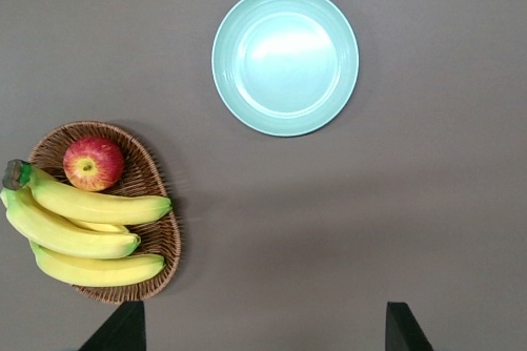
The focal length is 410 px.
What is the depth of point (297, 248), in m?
0.606
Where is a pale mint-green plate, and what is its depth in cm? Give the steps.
Location: (284, 61)
Endpoints: (210, 60), (358, 60)
Size in the image = 358 - 210 = 148 px
Real size ~ 19.7 cm
Depth = focal length * real size / size in the image = 410 * 19.7 / 148 = 54.6 cm
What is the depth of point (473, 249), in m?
0.589
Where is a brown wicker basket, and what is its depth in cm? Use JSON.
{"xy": [151, 177], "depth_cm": 57.8}
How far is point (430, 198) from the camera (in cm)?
58.1
